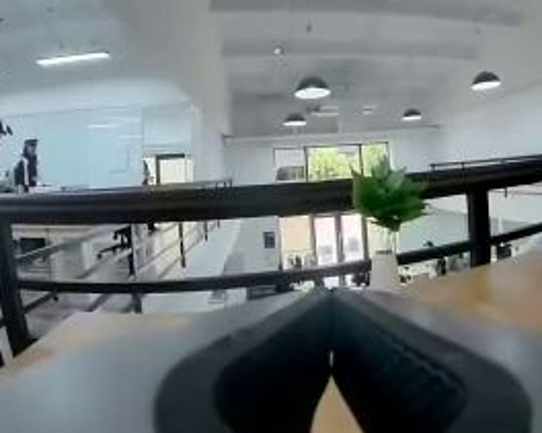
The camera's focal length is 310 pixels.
point (x=140, y=37) vs point (x=512, y=265) closest - Point (x=512, y=265)
less depth (point (x=230, y=81) vs point (x=155, y=286)) - Point (x=155, y=286)
point (x=261, y=142) / point (x=155, y=286) distance - 5.25 meters
